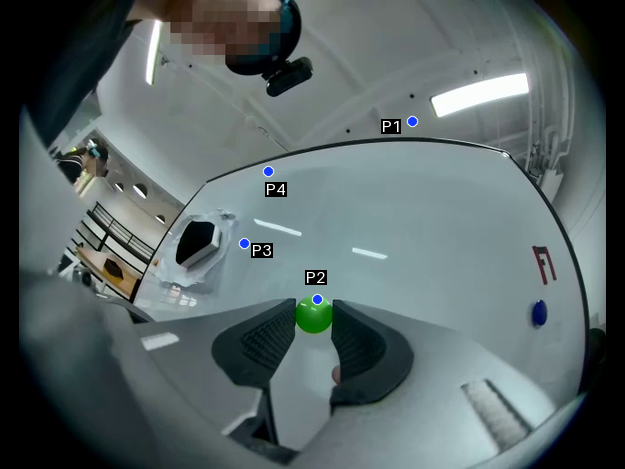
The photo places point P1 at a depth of 1436 mm.
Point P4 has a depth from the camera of 362 mm.
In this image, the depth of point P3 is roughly 219 mm.
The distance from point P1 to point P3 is 2570 mm.
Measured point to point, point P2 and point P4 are 366 mm apart.
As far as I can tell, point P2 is 108 mm from the camera.
